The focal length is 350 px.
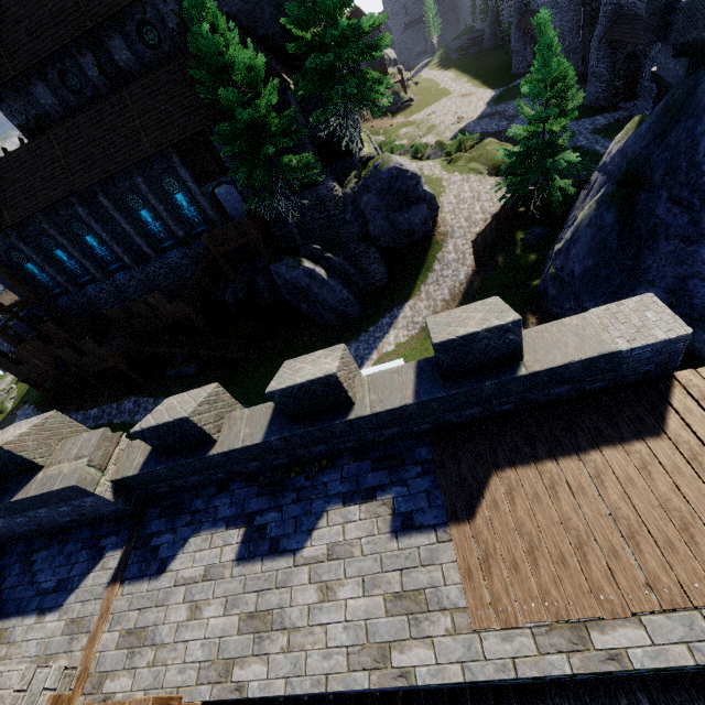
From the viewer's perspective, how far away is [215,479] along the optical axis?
7.78 m

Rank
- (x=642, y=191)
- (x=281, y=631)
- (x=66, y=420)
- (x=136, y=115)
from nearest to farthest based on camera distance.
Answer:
(x=281, y=631) → (x=66, y=420) → (x=642, y=191) → (x=136, y=115)

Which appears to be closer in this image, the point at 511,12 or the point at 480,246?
the point at 480,246

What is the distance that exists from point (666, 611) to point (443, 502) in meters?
2.83

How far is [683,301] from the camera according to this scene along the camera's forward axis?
47.8 ft

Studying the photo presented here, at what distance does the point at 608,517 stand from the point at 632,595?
2.99 feet

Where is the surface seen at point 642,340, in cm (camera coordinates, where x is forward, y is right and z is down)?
(538, 443, -18)

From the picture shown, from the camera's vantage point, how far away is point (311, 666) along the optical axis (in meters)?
5.03

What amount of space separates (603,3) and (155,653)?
48052mm

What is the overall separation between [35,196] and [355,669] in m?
31.8

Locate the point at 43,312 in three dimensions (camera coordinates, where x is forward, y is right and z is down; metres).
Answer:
(29.52, -25.87, -3.37)

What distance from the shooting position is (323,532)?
6254 millimetres

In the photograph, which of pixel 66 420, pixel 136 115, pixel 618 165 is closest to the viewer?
pixel 66 420

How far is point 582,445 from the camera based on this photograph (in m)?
5.63

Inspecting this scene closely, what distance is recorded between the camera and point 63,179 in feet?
75.2

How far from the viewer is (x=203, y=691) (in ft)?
17.4

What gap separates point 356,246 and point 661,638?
2421 centimetres

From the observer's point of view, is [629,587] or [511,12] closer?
[629,587]

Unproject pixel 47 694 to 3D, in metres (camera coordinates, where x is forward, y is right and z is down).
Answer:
(5.68, -4.90, 5.51)

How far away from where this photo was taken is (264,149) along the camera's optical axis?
18031mm

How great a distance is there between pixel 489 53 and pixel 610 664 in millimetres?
79566

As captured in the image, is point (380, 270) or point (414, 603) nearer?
point (414, 603)

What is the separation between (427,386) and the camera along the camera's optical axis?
20.4 feet
